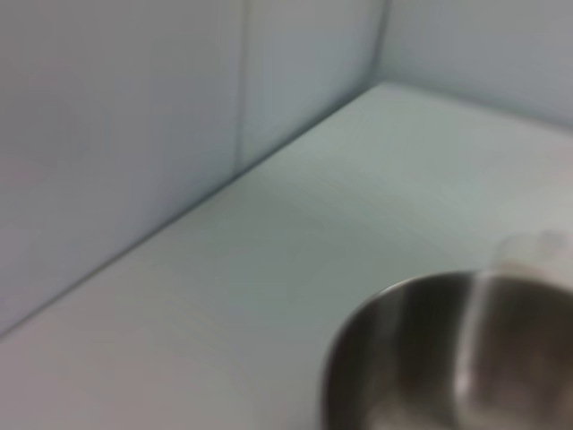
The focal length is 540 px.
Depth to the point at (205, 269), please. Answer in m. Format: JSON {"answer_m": 0.462}
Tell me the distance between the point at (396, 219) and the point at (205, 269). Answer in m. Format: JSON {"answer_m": 0.197}
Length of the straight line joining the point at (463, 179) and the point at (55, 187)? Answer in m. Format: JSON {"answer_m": 0.423}
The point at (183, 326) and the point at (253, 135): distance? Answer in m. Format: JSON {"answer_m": 0.253}
